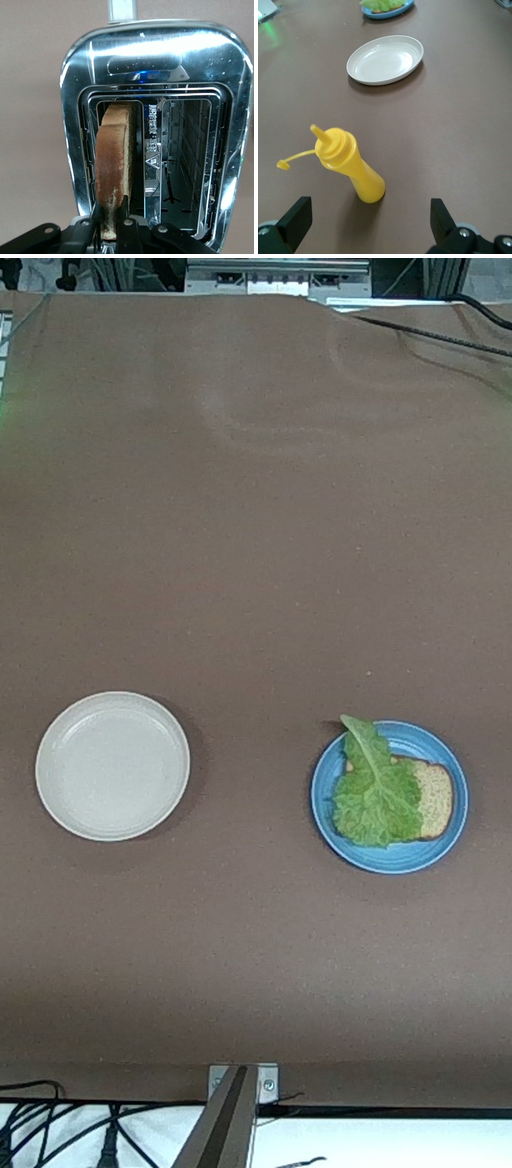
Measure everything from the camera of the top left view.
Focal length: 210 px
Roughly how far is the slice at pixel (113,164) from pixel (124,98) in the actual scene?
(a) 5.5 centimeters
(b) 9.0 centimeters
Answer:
a
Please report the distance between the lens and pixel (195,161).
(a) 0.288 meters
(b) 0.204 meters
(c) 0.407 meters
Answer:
b
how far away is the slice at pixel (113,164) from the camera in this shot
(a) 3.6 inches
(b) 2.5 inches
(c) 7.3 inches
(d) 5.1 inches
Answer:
d
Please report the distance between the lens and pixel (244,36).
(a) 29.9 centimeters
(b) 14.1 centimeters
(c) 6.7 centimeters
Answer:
a
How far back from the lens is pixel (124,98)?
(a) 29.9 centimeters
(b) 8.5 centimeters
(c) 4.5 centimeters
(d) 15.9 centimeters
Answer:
d
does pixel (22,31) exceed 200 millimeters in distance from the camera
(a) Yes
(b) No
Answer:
a
